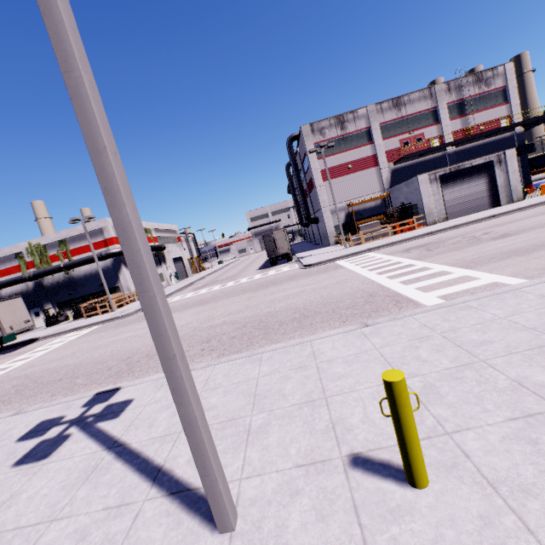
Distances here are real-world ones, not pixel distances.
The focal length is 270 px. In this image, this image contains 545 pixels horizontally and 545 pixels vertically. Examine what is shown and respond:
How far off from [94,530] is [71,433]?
326cm

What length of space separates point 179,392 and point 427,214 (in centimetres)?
2876

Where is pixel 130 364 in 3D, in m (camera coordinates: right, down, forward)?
(-5.34, 3.45, 10.26)

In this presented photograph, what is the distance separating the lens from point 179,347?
269cm

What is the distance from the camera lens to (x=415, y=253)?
16172 millimetres

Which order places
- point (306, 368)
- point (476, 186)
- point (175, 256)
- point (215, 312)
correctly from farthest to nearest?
point (175, 256) > point (476, 186) > point (215, 312) > point (306, 368)

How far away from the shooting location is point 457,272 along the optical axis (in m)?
10.3

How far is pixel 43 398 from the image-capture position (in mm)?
9195

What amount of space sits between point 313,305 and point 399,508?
8.73m

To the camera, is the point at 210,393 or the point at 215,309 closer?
the point at 210,393

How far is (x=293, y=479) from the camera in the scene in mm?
3244

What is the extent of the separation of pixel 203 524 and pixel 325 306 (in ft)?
27.4

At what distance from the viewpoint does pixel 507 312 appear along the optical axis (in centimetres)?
572

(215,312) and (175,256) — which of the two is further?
(175,256)

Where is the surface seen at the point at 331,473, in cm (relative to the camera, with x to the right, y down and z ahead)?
(69, 234, 317)

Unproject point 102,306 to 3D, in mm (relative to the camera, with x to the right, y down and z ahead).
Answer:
(-18586, 3773, 29812)

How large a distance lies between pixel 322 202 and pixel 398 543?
33.7m

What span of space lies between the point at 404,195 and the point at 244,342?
27.3 metres

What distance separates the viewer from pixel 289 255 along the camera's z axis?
105ft

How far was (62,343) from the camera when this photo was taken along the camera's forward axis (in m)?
19.1

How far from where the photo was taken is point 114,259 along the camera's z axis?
3456cm

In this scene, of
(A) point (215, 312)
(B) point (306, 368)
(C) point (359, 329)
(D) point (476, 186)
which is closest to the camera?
(B) point (306, 368)

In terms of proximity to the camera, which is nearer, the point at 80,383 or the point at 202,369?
the point at 202,369
